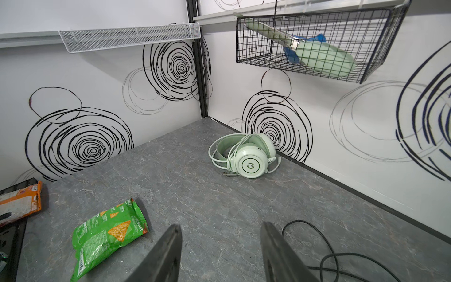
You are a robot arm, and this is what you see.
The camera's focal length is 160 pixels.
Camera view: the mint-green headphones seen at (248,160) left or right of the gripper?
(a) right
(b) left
a
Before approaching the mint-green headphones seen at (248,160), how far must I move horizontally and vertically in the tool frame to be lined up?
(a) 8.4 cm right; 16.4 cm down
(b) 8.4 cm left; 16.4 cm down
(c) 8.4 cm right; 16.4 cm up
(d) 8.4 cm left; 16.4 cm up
a
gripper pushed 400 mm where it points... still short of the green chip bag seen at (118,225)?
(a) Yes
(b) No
b
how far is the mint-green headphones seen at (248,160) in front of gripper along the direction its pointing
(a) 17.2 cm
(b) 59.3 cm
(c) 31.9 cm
c
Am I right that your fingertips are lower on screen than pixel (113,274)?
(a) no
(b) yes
a
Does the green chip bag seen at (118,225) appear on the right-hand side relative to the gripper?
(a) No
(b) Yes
a
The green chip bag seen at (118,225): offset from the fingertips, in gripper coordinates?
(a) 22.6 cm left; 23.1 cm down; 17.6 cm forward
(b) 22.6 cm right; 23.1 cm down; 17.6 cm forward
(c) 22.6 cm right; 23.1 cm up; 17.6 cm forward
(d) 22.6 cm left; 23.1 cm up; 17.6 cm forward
a
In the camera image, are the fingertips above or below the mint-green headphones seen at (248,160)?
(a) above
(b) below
b
